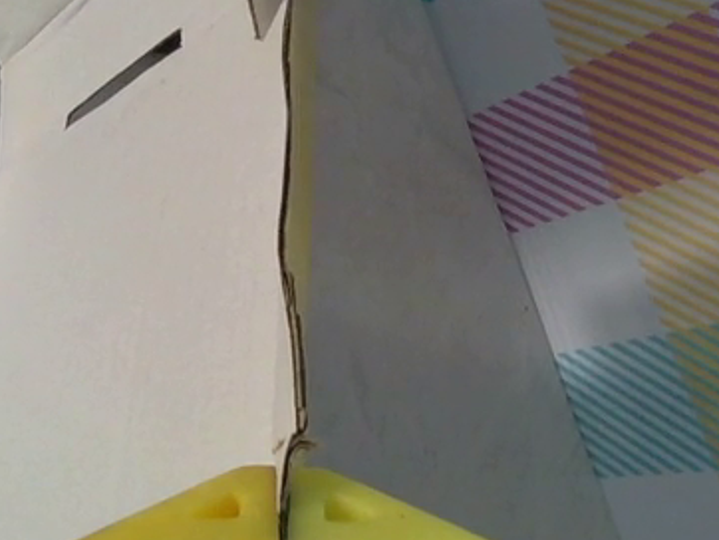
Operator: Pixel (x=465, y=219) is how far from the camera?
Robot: 525 millimetres
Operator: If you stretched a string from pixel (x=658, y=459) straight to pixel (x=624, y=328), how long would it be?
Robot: 86 millimetres
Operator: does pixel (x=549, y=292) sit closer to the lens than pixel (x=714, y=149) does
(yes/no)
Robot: No
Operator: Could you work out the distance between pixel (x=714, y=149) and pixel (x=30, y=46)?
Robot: 388 millimetres
